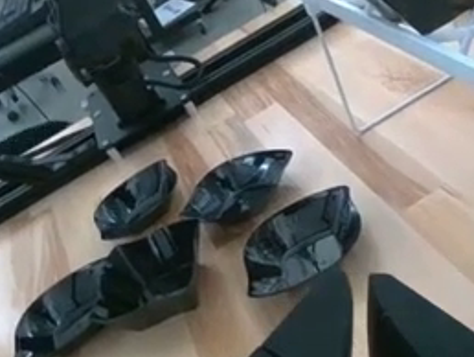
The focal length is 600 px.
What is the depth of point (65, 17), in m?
0.64
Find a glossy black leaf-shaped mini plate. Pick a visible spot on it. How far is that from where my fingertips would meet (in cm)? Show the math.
Where the fingertips would meet: at (359, 297), depth ~ 10.9 cm
Glossy black leaf-shaped mini plate: at (304, 240), depth ~ 42.7 cm
Ahead = object depth - fingertip depth = 42.7 - 10.9 = 31.8 cm
Right of the fingertips ~ -0.9 cm
Down from the fingertips ~ 1.3 cm
Straight-line distance = sqrt(ahead**2 + right**2 + down**2) = sqrt(31.8**2 + (-0.9)**2 + 1.3**2) = 31.8 cm
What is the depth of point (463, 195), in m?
0.42
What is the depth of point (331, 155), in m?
0.52
